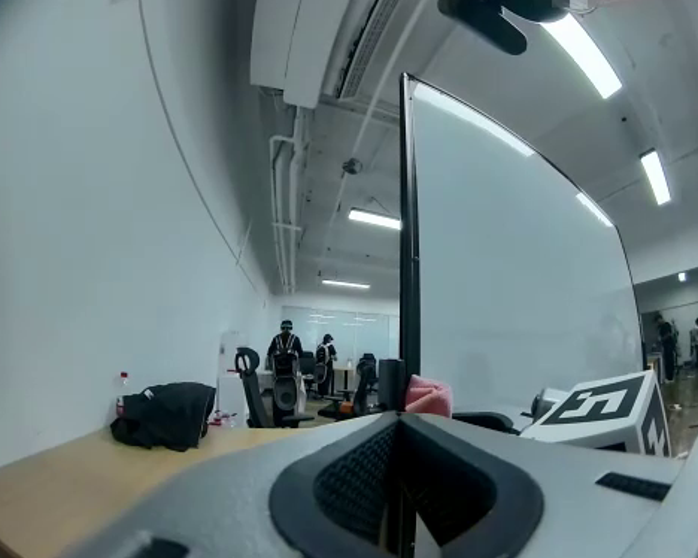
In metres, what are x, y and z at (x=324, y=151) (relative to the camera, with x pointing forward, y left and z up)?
(2.705, 0.348, 1.599)

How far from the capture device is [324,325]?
157.17 inches

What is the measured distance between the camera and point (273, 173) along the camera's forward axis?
217.9 cm

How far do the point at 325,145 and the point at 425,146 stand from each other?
2.742 m

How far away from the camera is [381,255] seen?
4714 mm

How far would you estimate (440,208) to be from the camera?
287 mm

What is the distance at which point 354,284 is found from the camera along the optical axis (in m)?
4.298

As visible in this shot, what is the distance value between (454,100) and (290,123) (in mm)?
1794

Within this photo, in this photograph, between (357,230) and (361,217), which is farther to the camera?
(357,230)

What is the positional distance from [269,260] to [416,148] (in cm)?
425.5

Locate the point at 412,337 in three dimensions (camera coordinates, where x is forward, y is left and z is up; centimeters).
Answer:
(22.3, -6.5, -6.2)

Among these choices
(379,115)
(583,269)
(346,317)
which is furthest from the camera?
(346,317)

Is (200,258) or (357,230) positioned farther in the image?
(357,230)

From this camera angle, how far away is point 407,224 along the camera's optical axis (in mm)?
266

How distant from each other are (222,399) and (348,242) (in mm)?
3376

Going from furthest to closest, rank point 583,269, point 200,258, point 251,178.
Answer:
point 251,178
point 200,258
point 583,269

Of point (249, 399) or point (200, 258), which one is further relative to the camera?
point (200, 258)

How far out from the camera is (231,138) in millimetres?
1776

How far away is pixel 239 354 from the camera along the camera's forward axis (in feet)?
4.438

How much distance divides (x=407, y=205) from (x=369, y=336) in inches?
152.29

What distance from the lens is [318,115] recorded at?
2223 mm

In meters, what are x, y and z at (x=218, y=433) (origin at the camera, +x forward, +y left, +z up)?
(0.862, 0.633, -0.684)

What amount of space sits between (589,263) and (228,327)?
303.3 cm
